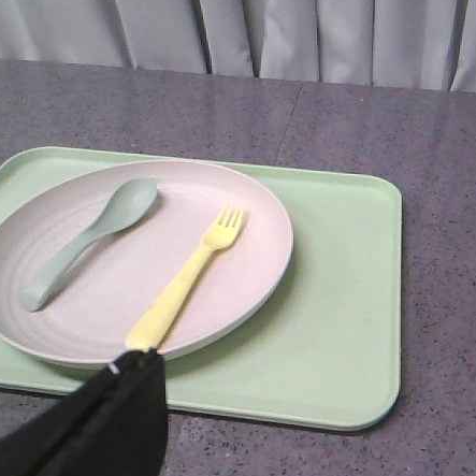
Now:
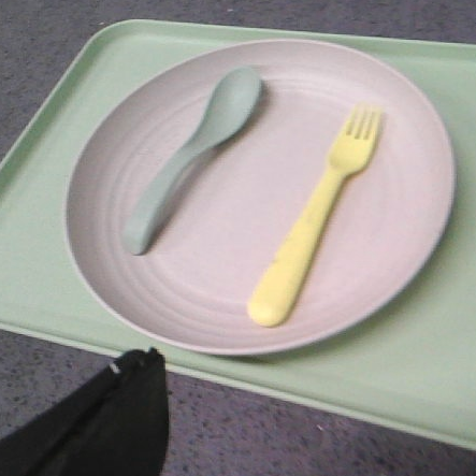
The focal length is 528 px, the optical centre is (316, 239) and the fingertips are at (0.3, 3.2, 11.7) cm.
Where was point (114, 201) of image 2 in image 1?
[16, 273]
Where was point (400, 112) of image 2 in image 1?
[260, 210]
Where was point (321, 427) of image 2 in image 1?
[180, 426]
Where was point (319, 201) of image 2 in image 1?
[192, 266]
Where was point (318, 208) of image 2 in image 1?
[190, 271]
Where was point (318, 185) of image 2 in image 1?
[192, 255]
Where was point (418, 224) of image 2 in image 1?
[267, 280]
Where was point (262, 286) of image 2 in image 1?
[139, 324]
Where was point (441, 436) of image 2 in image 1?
[276, 420]
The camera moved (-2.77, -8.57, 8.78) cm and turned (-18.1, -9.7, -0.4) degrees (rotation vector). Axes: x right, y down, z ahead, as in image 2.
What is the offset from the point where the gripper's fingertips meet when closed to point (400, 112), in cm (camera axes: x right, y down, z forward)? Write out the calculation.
In image 1: (260, 210)
Lens distortion: small
Corrected for the turn = (260, 210) rotated by (18.1, 9.7, 0.4) degrees = (350, 34)
Disparity in y = 34 - 112 = -78 px
Pixels from centre = 34 - 239 = -205 px
Depth = (focal length · move down - pixels from centre · move ahead) / disparity = (528 · (-8.57) - (-205) · 8.78) / (-78) = (-4524.96 - (-1799.9)) / (-78) = -2725.06 / (-78) = 34.9 cm
Right of the camera = (x - centre x) · depth / focal length = (400 - 316) · 34.9 / 528 = 5.6 cm
Down from the camera = (y - centre y) · depth / focal length = (112 - 239) · 34.9 / 528 = -8.4 cm
Offset = (right, down, depth) - fingertips = (5.6, -8.4, 34.9) - (0.3, 3.2, 11.7) = (5.3, -11.6, 23.2) cm
Between the fingers? no
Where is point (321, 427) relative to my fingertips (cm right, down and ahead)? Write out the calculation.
In image 1: (180, 426)
Lens distortion: small
Corrected for the turn = (180, 426) rotated by (18.1, 9.7, 0.4) degrees = (277, 248)
Disparity in y = 248 - 427 = -179 px
Pixels from centre = 248 - 239 = 9 px
Depth = (focal length · move down - pixels from centre · move ahead) / disparity = (528 · (-8.57) - 9 · 8.78) / (-179) = (-4524.96 - 79.02) / (-179) = -4603.98 / (-179) = 25.7 cm
Right of the camera = (x - centre x) · depth / focal length = (321 - 316) · 25.7 / 528 = 0.2 cm
Down from the camera = (y - centre y) · depth / focal length = (427 - 239) · 25.7 / 528 = 9.2 cm
Offset = (right, down, depth) - fingertips = (0.2, 9.2, 25.7) - (0.3, 3.2, 11.7) = (-0.1, 6.0, 14.0) cm
Between the fingers? no
